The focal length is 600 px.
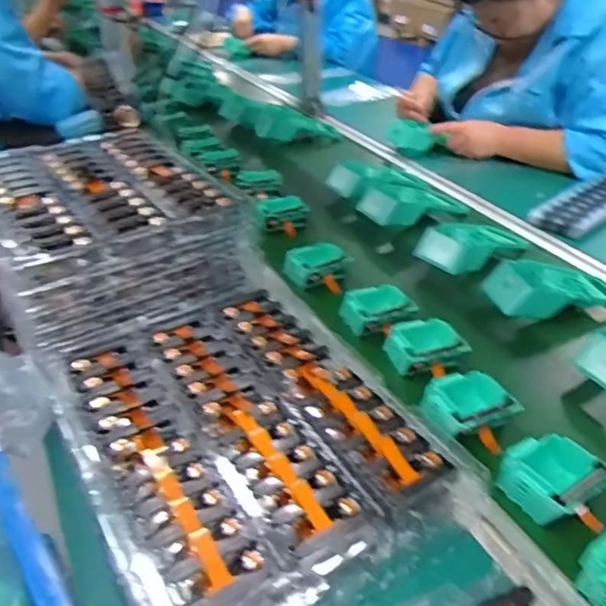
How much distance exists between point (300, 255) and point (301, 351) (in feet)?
0.889

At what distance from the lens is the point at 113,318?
664 millimetres

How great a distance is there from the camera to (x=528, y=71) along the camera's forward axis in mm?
1240

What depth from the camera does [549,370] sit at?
0.690 metres

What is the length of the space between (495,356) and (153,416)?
1.348ft

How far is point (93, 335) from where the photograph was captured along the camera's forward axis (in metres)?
0.658

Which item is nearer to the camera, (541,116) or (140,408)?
(140,408)

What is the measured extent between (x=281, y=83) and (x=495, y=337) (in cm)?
133.8

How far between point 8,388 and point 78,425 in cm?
7.1

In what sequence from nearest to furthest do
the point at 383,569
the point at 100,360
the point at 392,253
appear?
1. the point at 383,569
2. the point at 100,360
3. the point at 392,253

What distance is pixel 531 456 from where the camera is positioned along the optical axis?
52.8cm

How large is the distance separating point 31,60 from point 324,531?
4.123 feet

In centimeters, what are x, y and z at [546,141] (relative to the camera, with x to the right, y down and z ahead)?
(49.1, -32.4, 119.4)

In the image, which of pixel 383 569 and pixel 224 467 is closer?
pixel 383 569

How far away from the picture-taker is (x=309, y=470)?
0.477 metres

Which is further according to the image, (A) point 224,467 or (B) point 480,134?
(B) point 480,134

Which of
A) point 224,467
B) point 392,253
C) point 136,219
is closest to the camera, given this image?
point 224,467

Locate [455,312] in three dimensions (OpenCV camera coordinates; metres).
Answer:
(0.208, 0.013, 0.803)

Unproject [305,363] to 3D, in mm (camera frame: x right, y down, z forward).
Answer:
(3, 61, 596)

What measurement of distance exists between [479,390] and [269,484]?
0.248m

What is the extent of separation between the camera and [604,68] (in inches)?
44.95

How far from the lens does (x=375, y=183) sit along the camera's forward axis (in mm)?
1028

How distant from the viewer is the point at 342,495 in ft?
1.506
